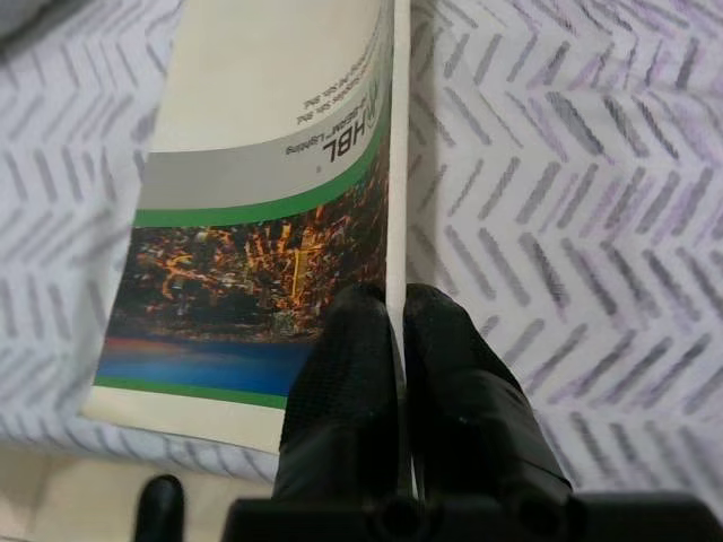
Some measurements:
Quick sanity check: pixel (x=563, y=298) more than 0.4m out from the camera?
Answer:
Nope
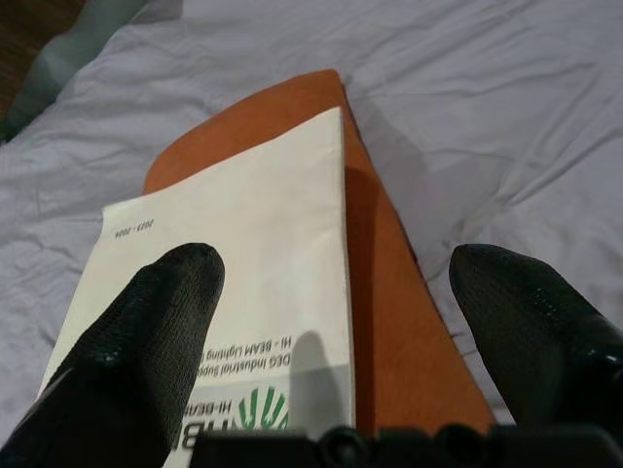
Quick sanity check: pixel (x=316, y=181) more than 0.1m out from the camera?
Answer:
Yep
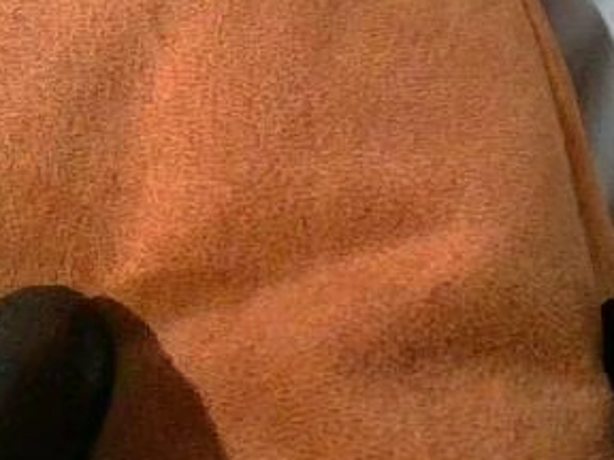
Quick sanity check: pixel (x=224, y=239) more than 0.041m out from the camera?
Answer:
Yep
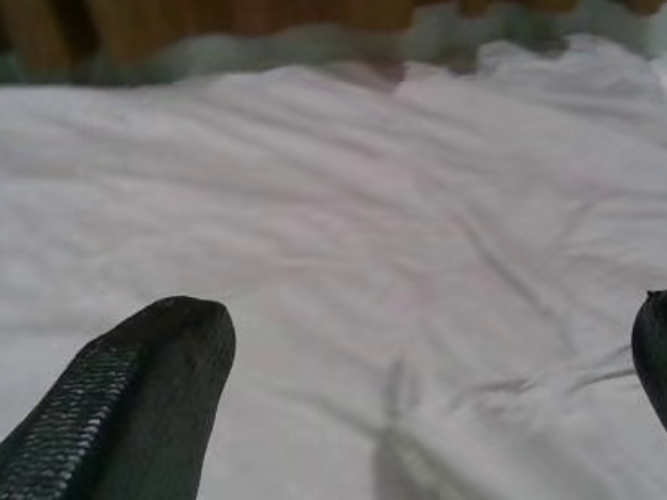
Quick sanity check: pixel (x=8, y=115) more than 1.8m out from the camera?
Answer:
Nope
